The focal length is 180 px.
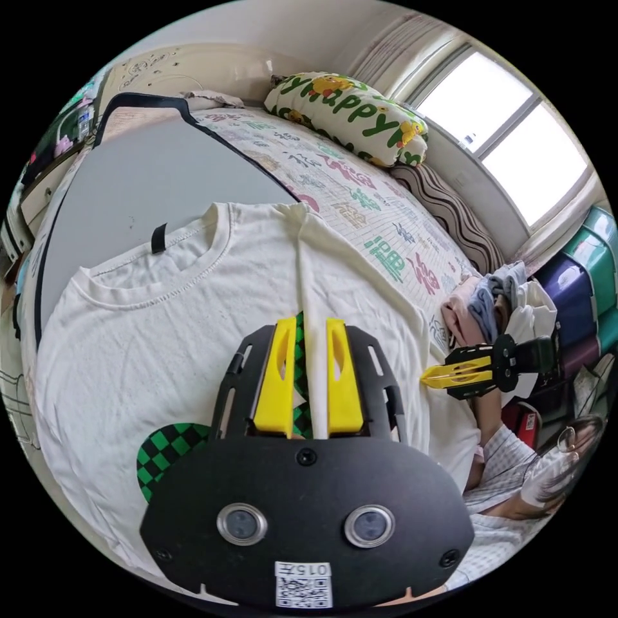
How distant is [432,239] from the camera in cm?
54.4

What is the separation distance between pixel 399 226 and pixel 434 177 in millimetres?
841

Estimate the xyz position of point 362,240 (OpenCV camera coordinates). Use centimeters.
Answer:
(9.9, -14.0, 31.5)

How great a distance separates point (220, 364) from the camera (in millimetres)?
134

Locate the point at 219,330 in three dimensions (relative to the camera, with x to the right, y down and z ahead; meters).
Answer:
(-0.079, 0.013, 0.144)

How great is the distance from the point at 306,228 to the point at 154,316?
0.199 m

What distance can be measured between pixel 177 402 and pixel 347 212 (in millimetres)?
410

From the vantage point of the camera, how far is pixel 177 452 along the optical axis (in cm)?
9.0

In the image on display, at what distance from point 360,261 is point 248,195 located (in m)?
0.202

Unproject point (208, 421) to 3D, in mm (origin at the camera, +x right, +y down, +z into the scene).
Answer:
(-79, 83, 112)

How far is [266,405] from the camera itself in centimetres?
6.7

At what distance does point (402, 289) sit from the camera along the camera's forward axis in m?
0.301

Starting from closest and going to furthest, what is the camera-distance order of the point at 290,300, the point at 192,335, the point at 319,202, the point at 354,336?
the point at 354,336
the point at 192,335
the point at 290,300
the point at 319,202

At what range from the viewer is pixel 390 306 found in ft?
0.778

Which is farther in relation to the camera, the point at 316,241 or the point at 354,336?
the point at 316,241

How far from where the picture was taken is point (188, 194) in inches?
7.67

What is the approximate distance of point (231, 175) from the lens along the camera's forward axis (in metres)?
0.248

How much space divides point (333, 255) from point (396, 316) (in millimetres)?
121

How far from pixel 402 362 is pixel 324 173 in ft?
1.597

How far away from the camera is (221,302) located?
15.4cm

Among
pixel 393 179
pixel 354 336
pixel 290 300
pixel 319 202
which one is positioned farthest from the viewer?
pixel 393 179

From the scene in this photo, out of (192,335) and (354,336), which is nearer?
(354,336)
